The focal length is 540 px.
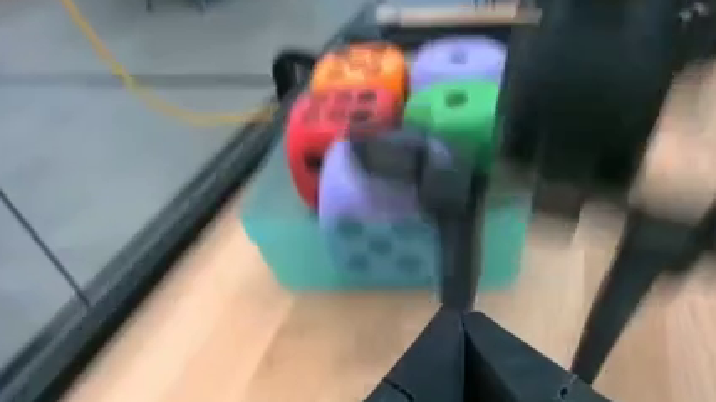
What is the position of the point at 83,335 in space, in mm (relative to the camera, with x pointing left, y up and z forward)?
(175, -87, 358)

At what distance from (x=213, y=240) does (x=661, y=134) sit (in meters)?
0.39

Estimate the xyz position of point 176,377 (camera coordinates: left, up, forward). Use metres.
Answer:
(0.109, -0.107, 0.333)

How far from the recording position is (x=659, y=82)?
0.494 feet

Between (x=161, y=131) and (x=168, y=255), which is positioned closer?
(x=168, y=255)

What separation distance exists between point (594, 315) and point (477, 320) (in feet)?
0.36

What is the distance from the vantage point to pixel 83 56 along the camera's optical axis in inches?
144.08

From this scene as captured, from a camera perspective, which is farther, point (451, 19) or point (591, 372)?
point (451, 19)

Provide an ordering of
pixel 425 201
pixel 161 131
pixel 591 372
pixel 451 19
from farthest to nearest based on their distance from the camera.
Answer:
pixel 161 131 > pixel 451 19 > pixel 425 201 > pixel 591 372

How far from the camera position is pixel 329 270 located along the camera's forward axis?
35.4 centimetres

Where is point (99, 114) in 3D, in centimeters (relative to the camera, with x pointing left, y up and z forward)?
(127.5, 42.4, 285.0)

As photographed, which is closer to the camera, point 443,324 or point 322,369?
point 443,324

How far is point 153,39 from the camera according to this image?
3742mm

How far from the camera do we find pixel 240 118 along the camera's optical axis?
2.56m

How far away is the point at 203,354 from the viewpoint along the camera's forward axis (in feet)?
1.13

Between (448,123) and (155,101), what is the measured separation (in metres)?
2.77

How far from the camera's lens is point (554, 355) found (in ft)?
0.96

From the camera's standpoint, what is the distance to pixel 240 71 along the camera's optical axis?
3.03 m

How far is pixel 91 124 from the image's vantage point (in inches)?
109.04

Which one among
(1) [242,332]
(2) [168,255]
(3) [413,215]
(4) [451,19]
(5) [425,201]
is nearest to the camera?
(5) [425,201]

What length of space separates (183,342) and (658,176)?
37.0 centimetres

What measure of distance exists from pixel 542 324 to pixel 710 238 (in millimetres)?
150

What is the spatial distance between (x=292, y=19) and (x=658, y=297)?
3588mm
